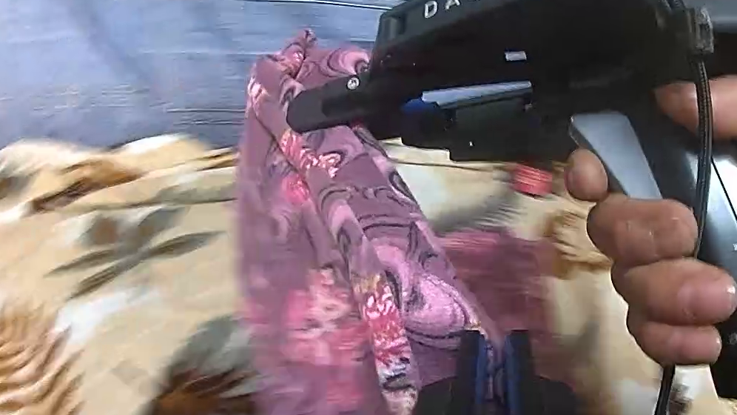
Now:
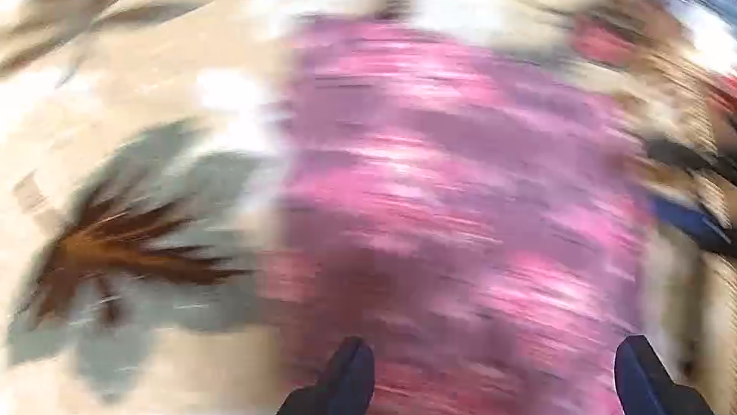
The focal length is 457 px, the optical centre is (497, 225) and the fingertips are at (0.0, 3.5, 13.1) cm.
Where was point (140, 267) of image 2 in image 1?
[221, 409]
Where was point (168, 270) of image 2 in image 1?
[241, 408]
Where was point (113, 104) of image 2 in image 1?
[177, 308]
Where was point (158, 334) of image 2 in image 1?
out of view
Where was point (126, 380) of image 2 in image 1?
out of view
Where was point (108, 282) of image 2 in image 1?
out of view
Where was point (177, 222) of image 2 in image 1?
[240, 379]
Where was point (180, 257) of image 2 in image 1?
[248, 400]
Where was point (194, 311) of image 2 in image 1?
out of view
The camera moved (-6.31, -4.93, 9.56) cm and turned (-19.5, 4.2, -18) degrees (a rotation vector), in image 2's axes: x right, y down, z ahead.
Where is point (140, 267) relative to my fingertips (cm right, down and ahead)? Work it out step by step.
Match in image 1: (221, 409)
Lens distortion: too large to triangulate
Depth by eye ≈ 16.2 cm
Right of the camera ≈ -16.4 cm
Down from the camera ≈ 1.9 cm
From the fingertips = (right, down, depth) − fingertips = (-16.4, 1.9, 16.2) − (0.0, 3.5, 13.1) = (-16.4, -1.6, 3.1) cm
Is that point where the fingertips would close? no
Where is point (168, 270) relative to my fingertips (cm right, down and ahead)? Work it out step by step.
Match in image 1: (241, 408)
Lens distortion: too large to triangulate
Depth by eye ≈ 17.0 cm
Right of the camera ≈ -15.2 cm
Down from the camera ≈ 2.0 cm
From the fingertips = (right, down, depth) − fingertips = (-15.2, 2.0, 17.0) − (0.0, 3.5, 13.1) = (-15.2, -1.5, 3.9) cm
Is that point where the fingertips would close? no
